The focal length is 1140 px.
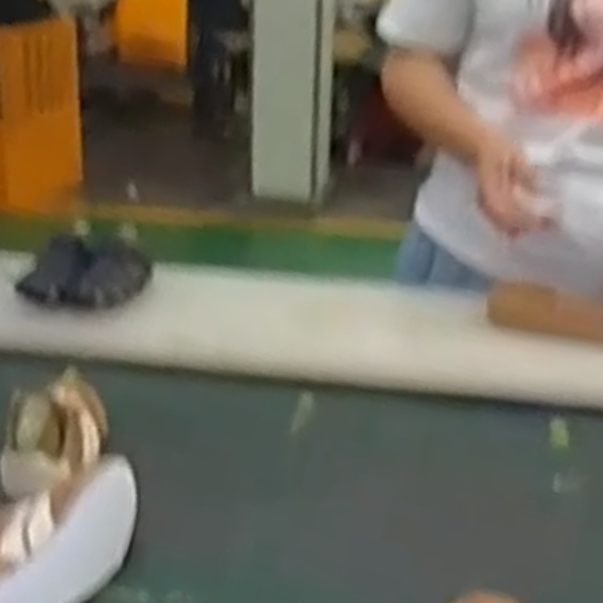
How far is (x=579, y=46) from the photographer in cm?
136.5

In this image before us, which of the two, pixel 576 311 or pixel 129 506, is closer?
pixel 129 506

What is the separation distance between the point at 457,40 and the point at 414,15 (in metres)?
0.06

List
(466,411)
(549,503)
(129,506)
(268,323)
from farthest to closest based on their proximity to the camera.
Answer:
(268,323) → (466,411) → (549,503) → (129,506)

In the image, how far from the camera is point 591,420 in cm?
124.5

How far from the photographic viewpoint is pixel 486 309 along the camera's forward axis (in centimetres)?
137.8

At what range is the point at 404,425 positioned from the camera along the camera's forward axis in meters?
1.22

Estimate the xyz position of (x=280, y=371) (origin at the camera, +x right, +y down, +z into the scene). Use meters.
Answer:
(-0.026, 0.085, 1.373)

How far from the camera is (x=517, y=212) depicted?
129.6cm

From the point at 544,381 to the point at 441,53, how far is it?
0.45 m

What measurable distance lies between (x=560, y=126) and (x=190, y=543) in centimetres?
66.0

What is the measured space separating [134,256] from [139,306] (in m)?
0.06

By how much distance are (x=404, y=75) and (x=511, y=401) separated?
441 millimetres

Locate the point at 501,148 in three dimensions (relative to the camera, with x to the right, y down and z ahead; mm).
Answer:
(218, -167, 1300)

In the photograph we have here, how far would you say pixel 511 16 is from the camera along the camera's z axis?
1.43 m

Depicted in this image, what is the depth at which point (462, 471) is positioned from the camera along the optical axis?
1.10 meters

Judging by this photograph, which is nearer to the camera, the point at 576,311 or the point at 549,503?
the point at 549,503

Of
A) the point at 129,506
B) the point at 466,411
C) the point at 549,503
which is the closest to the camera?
the point at 129,506

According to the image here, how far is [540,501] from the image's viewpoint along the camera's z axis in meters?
1.08

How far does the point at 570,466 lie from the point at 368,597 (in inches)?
14.36

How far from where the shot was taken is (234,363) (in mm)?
1372

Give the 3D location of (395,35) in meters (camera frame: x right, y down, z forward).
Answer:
(0.116, -0.335, 1.493)
